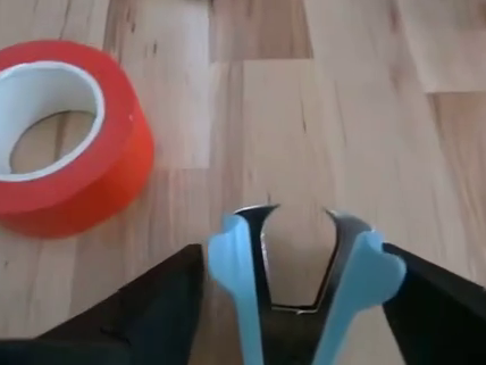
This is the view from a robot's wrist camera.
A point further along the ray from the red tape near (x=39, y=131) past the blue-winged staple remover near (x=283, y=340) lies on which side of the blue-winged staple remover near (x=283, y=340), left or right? right
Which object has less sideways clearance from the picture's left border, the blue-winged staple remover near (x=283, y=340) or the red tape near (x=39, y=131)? the red tape
